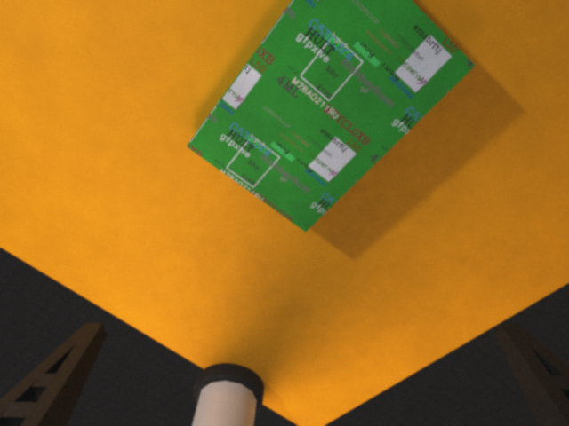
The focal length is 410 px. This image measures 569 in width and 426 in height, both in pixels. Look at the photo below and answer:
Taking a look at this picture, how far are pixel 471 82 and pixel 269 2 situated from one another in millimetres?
172

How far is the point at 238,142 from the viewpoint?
33.3 cm

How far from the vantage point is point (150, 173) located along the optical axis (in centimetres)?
38.4

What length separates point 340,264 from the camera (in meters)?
0.426

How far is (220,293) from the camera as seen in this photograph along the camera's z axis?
455 millimetres

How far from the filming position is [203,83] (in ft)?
1.114

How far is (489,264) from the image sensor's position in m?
0.416

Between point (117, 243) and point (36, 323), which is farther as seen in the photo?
point (36, 323)

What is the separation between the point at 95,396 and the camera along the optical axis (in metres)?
2.037

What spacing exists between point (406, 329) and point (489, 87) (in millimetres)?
275

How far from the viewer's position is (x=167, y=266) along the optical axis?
0.440 m

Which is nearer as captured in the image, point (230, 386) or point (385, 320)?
point (385, 320)

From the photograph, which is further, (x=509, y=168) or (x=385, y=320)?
(x=385, y=320)

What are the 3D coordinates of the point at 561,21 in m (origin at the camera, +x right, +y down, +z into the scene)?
(0.206, -0.143, 0.303)

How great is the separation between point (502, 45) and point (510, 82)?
0.102 feet

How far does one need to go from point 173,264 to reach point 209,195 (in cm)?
9.8

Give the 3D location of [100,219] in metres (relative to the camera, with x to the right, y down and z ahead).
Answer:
(-0.188, 0.007, 0.414)

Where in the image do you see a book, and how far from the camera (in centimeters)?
[327, 100], 31.2 centimeters
